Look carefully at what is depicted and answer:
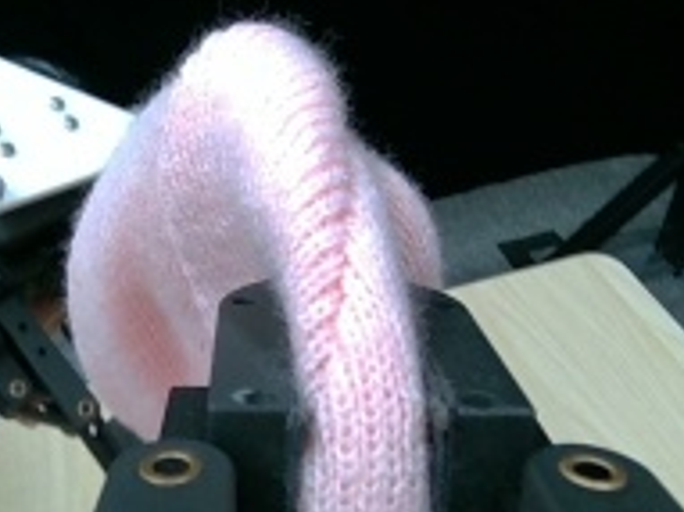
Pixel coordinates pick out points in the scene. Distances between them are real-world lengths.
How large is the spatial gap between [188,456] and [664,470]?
0.505 meters

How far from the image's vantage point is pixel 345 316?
8.3cm

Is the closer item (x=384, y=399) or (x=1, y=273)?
(x=384, y=399)

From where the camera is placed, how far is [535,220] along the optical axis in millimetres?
1591

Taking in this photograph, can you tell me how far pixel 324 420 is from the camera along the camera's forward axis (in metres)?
0.079

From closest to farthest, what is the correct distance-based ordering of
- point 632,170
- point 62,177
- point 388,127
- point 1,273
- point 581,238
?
point 62,177 → point 1,273 → point 388,127 → point 581,238 → point 632,170

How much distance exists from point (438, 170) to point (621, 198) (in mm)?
328

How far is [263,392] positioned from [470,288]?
564 mm

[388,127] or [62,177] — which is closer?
[62,177]

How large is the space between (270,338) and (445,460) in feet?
0.081

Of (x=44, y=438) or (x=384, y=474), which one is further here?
(x=44, y=438)

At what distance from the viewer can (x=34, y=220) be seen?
0.761 ft

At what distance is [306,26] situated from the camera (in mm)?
1164

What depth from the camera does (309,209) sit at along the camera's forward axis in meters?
0.090

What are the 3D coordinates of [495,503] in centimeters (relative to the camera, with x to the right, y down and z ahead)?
(1.5, 2.5, 8.0)

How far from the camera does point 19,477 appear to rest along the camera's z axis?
0.500 meters

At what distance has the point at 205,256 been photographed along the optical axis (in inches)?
4.57

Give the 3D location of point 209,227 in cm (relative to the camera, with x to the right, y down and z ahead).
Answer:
(-1.9, -0.4, 11.2)

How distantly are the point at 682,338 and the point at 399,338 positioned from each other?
1.859 ft

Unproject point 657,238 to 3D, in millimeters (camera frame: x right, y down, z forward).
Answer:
(613, -33, 1608)

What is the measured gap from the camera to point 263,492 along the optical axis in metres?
0.076

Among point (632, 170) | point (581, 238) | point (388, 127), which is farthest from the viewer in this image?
point (632, 170)
